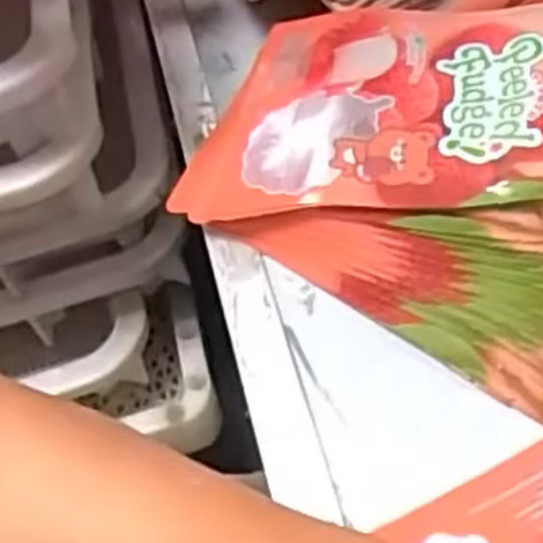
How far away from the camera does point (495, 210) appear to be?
1.374ft

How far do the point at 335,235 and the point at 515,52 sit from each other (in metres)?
0.144

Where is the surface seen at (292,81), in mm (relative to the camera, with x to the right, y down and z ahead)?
(11, -108, 513)

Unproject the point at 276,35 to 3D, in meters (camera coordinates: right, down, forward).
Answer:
(0.002, -0.143, 0.545)

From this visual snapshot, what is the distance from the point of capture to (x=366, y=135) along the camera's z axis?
0.462 metres

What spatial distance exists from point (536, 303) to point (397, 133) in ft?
0.381

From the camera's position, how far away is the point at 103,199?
1.906 ft

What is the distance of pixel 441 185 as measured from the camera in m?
0.433

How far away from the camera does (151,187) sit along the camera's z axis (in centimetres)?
58.5

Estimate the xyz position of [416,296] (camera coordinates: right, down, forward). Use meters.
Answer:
(0.069, 0.012, 0.435)

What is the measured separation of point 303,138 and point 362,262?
0.075m

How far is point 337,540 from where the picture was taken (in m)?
0.266

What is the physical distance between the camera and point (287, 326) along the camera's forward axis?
0.453 meters

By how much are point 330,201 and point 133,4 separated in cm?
31.9

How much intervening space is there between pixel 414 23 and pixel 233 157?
0.136 m

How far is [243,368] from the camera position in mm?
442

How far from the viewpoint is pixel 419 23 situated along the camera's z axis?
517 millimetres
